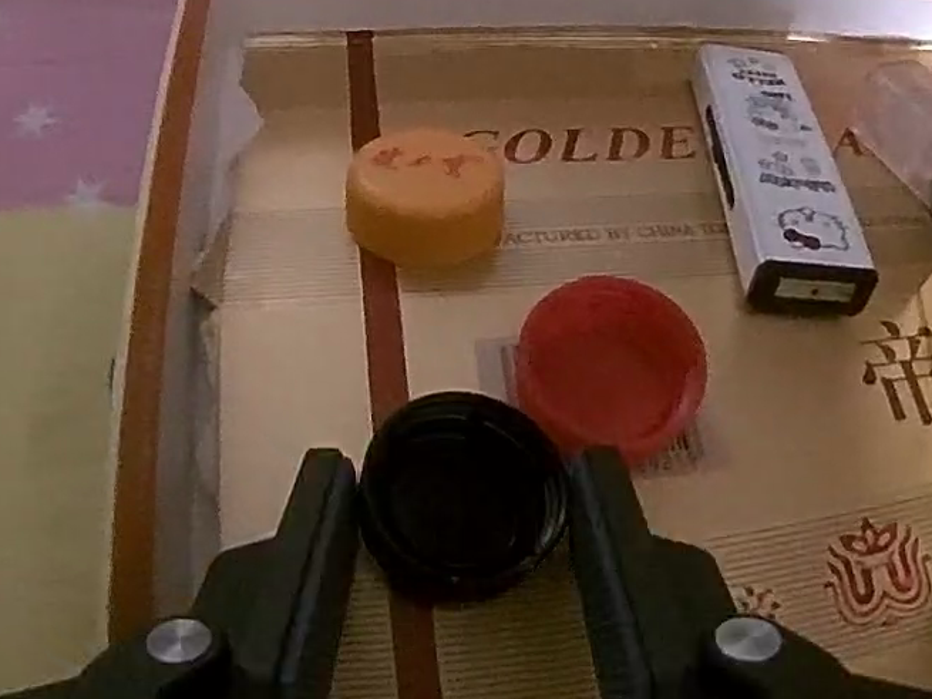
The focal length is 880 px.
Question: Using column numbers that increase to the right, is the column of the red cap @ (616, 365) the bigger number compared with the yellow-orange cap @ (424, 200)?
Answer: yes

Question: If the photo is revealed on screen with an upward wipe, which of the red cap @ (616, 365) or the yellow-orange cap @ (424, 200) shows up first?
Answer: the red cap

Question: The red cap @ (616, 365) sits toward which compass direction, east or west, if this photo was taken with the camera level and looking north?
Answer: east

